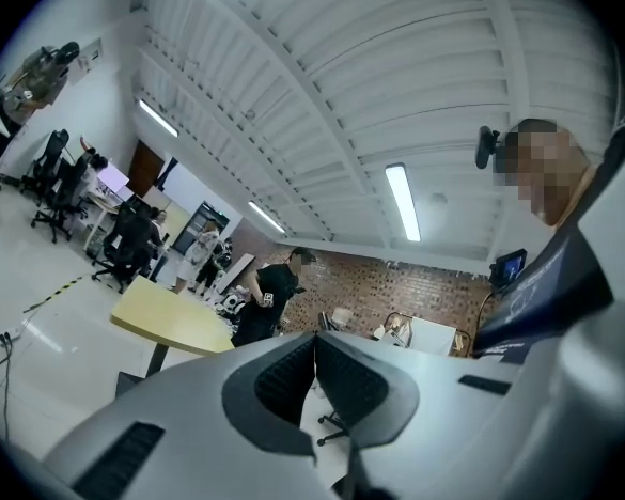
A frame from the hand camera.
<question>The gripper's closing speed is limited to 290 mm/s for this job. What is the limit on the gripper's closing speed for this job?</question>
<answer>290 mm/s.</answer>
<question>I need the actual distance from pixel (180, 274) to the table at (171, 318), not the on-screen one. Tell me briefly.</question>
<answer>7.6 ft</answer>
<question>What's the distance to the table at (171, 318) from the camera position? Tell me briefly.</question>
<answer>2.0 ft from the camera.</answer>
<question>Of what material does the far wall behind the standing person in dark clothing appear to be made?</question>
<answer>The far wall appears to be made of brick.</answer>
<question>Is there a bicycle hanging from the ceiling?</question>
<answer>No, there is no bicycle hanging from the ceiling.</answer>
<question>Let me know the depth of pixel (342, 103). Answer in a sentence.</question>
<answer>Pixel (342, 103) sits about 4.3 ft away.</answer>
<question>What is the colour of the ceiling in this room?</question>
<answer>The ceiling is white.</answer>
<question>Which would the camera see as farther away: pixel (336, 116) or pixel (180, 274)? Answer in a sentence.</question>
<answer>Pixel (180, 274) lies farther out.</answer>
